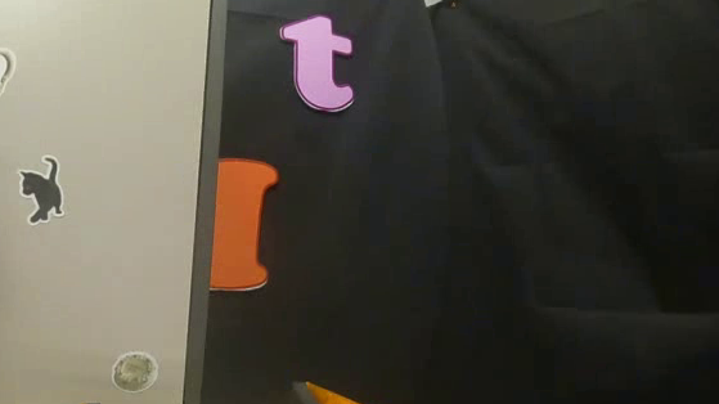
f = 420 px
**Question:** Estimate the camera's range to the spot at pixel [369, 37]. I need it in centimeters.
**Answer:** 109.1 centimeters

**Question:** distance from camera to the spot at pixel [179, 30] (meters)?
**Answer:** 0.362 meters

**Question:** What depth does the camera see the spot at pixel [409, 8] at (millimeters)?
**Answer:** 1163 millimeters

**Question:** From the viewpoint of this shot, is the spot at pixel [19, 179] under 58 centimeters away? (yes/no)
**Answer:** yes

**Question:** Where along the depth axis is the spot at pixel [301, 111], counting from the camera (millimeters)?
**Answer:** 968 millimeters

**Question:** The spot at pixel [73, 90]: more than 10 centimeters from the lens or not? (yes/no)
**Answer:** yes

